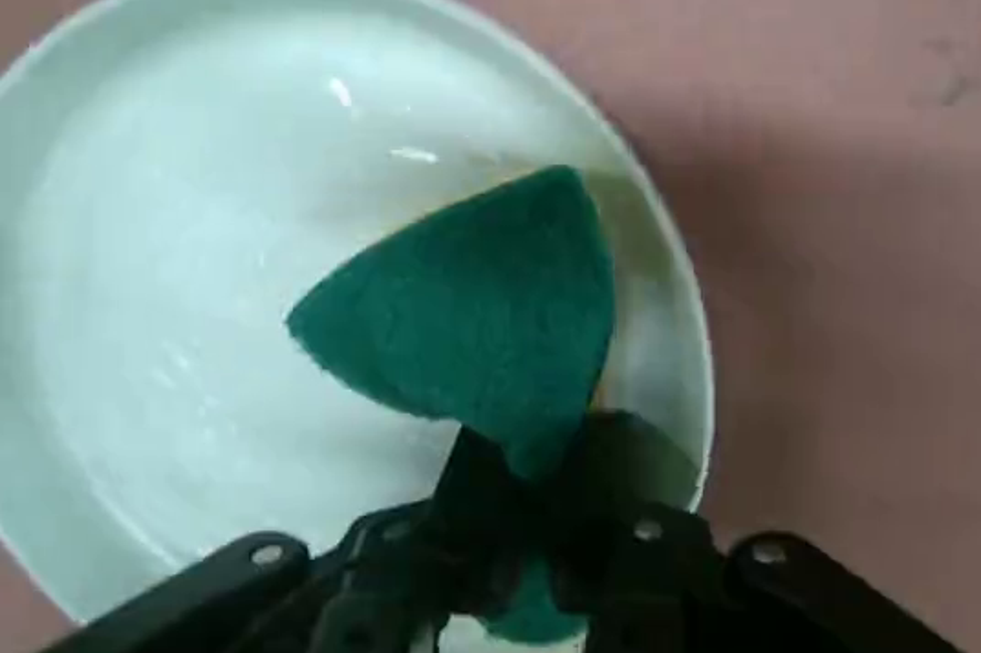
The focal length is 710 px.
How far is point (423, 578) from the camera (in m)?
0.094
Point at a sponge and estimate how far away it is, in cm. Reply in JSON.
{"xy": [480, 306], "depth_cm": 12.9}
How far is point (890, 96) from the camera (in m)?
0.147
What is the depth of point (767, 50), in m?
0.148
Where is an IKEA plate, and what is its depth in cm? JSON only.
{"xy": [165, 258], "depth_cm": 17.3}
